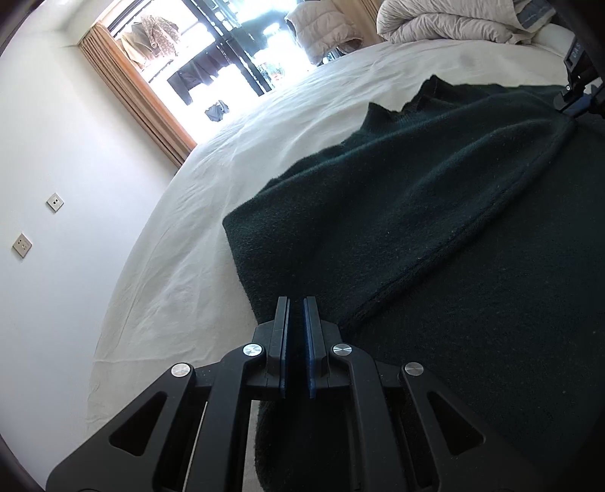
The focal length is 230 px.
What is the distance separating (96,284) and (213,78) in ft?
10.20

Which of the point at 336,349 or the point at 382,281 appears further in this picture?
the point at 382,281

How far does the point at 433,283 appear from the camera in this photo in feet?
0.35

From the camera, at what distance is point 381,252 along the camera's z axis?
0.429ft

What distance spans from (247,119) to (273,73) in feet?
8.89

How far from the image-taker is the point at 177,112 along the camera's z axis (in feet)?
8.52

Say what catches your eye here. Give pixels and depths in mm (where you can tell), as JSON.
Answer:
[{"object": "dark green knitted sweater", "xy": [435, 212], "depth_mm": 129}, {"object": "white bed sheet", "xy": [235, 181], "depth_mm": 364}, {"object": "bunched beige duvet", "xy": [446, 19]}]

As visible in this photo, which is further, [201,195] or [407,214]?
[201,195]

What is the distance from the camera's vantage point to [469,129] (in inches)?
6.05

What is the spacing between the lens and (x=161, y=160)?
1806 mm

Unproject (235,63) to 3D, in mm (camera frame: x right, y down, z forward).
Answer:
(-605, -1783, 1763)

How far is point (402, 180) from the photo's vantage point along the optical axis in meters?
0.16

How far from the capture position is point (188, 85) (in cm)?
254.3

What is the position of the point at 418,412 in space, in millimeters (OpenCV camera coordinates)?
(33, 46, 44)

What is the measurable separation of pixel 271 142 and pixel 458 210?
0.37 metres

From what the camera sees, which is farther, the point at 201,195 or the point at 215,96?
the point at 215,96

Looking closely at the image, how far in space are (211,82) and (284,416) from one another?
3.68 meters

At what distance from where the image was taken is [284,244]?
0.16 metres
